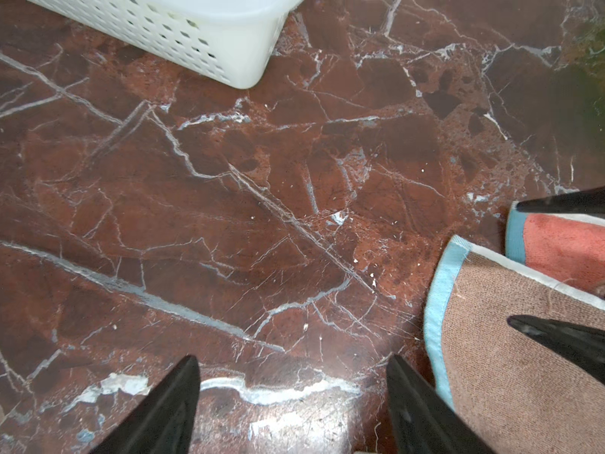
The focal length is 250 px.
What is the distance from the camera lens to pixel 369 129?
0.683 ft

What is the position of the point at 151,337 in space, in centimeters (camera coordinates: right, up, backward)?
(-10.5, -7.2, -17.3)

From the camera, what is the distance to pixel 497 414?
0.191 metres

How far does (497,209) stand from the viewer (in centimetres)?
21.1

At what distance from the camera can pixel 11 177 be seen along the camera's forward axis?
17.7cm

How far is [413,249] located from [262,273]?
117 millimetres

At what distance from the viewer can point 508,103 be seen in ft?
0.734

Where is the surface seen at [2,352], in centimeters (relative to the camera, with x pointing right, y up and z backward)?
(-20.1, -7.9, -16.3)

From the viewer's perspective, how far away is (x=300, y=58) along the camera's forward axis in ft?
0.688

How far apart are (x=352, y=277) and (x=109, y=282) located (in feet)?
0.571

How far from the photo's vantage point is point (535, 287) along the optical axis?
205 mm

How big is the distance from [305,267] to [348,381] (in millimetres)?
81

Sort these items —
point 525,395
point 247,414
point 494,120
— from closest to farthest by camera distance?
1. point 247,414
2. point 525,395
3. point 494,120

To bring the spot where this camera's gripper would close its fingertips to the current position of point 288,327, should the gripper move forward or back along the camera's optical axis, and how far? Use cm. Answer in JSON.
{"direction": "forward", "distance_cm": 8.9}

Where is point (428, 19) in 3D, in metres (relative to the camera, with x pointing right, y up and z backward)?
(0.109, 0.170, -0.226)

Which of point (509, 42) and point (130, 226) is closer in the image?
point (130, 226)

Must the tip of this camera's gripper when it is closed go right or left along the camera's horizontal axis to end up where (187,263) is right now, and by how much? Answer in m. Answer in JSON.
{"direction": "left", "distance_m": 0.079}

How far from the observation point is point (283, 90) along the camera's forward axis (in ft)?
0.673

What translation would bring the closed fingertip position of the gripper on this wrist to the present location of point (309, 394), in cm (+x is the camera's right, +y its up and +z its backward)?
(0.9, -5.9, -8.5)

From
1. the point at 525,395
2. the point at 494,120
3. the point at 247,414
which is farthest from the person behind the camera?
the point at 494,120

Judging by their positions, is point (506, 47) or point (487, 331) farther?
point (506, 47)

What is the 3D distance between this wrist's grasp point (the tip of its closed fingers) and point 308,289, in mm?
95

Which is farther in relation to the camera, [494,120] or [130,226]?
[494,120]

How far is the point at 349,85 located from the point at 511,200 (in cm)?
15.8

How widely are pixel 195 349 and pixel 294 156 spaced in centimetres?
15.0

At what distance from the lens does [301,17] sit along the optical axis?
0.214 m

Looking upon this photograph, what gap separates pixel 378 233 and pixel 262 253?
0.295ft
